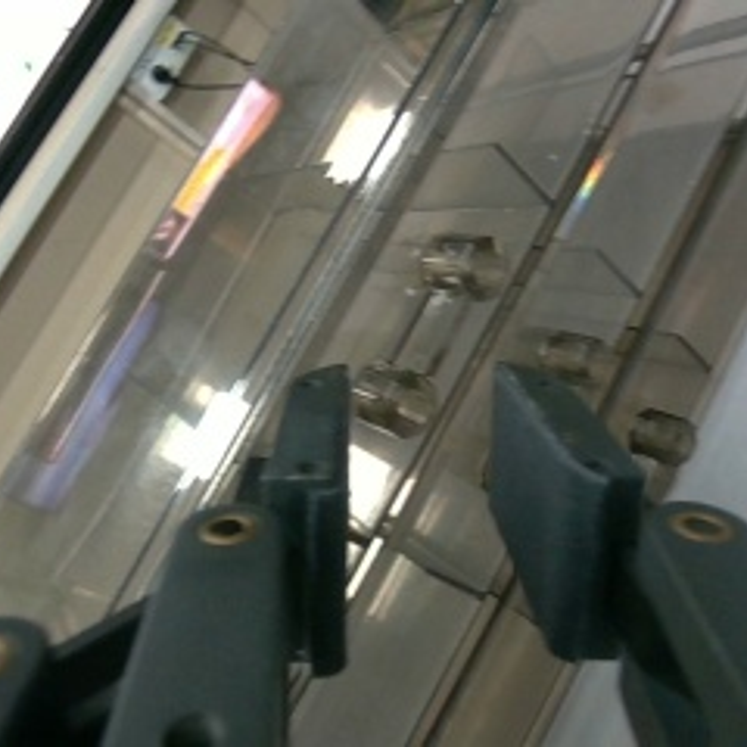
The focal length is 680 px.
Q1. drawer knob visible? Write 1 for yes and 0 for no.
A1. 1

